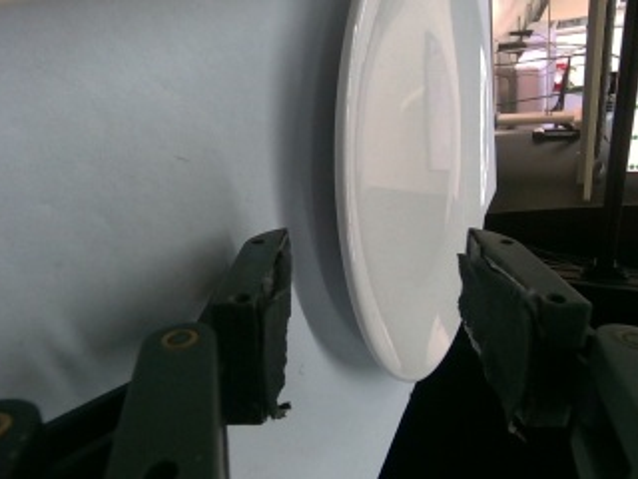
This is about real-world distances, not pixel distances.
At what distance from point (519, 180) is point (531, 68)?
5.549 feet

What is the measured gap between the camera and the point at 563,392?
70mm

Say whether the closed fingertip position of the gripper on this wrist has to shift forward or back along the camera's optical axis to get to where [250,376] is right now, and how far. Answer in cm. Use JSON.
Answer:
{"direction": "back", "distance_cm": 4.0}

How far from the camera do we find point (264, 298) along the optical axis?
7.4 cm

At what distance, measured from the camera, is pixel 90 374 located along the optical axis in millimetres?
84

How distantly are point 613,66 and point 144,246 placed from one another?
1409 millimetres

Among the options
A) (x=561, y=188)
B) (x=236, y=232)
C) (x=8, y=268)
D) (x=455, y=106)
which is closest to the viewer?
(x=8, y=268)

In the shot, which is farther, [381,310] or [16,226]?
[381,310]

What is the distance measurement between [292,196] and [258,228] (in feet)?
0.058

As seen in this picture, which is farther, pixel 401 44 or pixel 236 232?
pixel 401 44

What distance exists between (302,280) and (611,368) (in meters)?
0.095

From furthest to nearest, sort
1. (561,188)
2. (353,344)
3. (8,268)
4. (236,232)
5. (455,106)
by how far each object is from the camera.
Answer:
(561,188) > (455,106) > (353,344) > (236,232) > (8,268)

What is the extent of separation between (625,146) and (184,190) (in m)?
1.130

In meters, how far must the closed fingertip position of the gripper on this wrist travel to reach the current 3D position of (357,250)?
0.025

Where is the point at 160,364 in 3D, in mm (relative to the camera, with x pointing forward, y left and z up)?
(61, 22, -17)

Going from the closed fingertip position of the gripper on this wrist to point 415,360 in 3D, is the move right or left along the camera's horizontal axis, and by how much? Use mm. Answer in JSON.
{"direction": "right", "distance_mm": 30}

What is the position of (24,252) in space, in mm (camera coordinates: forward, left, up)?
(73, 48, -2)

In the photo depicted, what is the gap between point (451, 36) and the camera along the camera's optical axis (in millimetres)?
220

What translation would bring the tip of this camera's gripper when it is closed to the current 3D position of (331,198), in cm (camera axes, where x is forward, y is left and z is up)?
(4.0, 1.0, 2.1)

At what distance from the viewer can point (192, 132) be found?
0.099 metres

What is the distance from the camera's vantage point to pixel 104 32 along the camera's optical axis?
3.15 inches

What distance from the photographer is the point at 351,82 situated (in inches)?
4.89

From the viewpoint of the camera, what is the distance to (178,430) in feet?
0.165

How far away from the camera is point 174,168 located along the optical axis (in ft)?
0.315

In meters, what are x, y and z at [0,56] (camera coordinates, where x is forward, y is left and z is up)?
(0.067, 0.048, 0.028)

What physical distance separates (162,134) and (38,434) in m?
0.060

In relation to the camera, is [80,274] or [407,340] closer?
[80,274]
